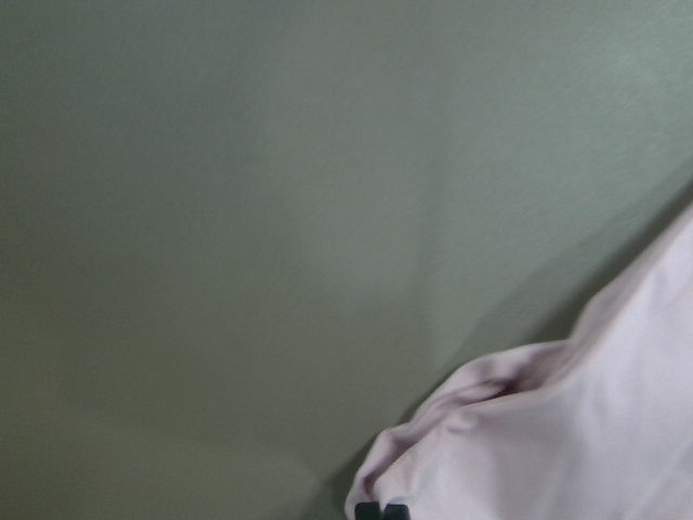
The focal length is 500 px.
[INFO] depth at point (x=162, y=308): 17.9 cm
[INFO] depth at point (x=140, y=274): 18.0 cm
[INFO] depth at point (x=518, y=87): 19.1 cm
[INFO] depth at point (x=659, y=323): 18.4 cm
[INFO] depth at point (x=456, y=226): 18.7 cm
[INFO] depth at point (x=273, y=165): 18.5 cm
